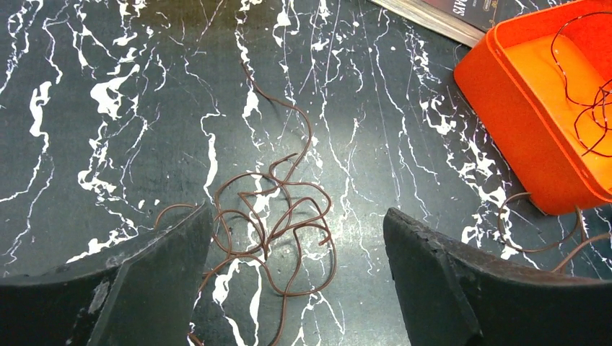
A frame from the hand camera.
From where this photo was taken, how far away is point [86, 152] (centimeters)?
25.4 centimeters.
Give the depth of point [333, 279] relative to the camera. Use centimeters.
It's roughly 24.8 centimeters from the lens.
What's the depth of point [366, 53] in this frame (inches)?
The camera is 12.9 inches from point [366, 53].
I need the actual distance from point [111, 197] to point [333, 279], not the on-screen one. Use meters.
Close to 0.187 meters.
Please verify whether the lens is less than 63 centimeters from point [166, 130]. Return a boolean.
true
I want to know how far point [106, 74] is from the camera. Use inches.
Close to 11.0 inches.
